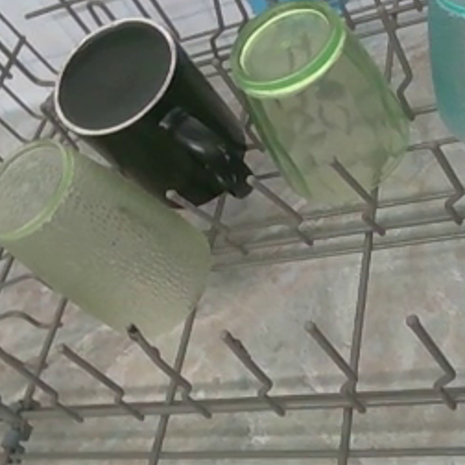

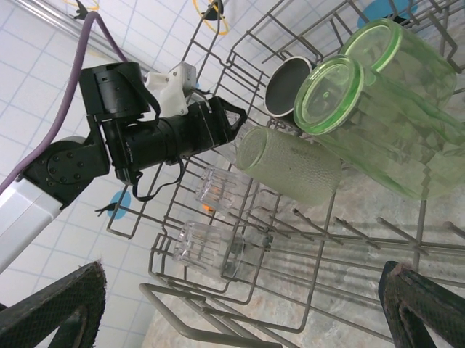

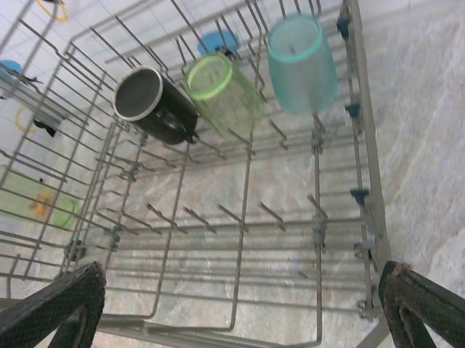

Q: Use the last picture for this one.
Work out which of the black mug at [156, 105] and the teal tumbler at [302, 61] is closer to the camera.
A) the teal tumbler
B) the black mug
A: A
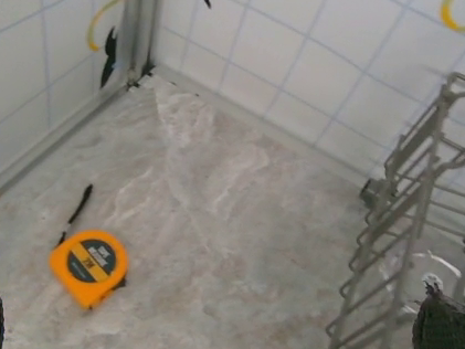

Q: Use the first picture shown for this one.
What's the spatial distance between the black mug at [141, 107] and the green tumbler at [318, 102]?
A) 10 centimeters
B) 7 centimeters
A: A
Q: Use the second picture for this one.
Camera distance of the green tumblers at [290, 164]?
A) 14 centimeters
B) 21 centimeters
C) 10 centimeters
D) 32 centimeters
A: D
